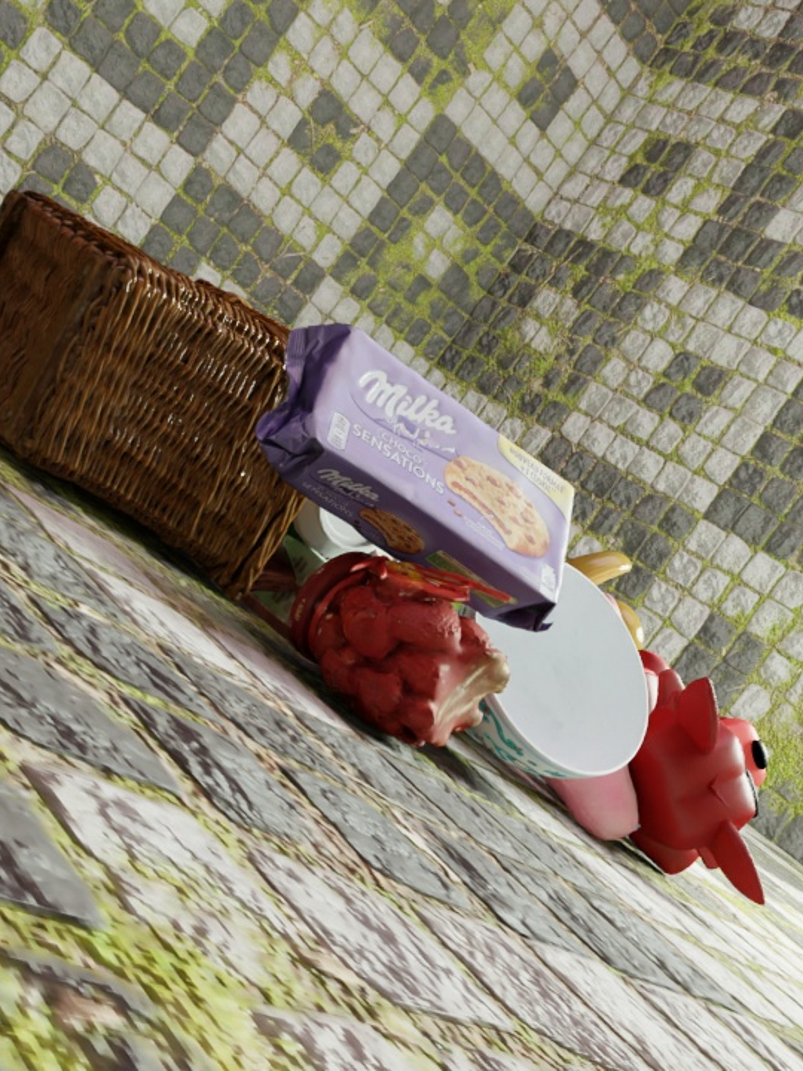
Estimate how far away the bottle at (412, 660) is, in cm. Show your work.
Endpoints: (313, 574), (480, 719)
Actual size: about 12.1 cm
Size in the image = sqrt((480 - 313)^2 + (719 - 574)^2) = 221 px
Focal length: about 1360 px
Distance from the camera = focal length * actual size / size in the image = 1360 * 12.1 / 221 = 74.5 cm
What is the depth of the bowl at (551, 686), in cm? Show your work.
Endpoints: (566, 564), (564, 779)
Actual size: about 13.4 cm
Size in the image = sqrt((566 - 564)^2 + (779 - 564)^2) = 215 px
Distance from the camera = focal length * actual size / size in the image = 1360 * 13.4 / 215 = 84.8 cm
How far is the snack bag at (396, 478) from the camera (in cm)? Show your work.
Endpoints: (283, 368), (561, 574)
Actual size: about 19.6 cm
Size in the image = sqrt((561 - 283)^2 + (574 - 368)^2) = 346 px
Distance from the camera = focal length * actual size / size in the image = 1360 * 19.6 / 346 = 77.0 cm
